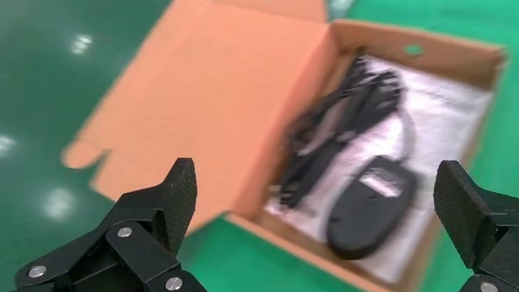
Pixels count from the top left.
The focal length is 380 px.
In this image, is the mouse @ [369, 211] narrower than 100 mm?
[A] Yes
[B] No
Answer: [A] Yes
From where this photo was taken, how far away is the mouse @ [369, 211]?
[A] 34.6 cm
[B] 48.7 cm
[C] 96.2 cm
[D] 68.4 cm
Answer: [A] 34.6 cm
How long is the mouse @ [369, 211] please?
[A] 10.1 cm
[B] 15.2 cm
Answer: [A] 10.1 cm
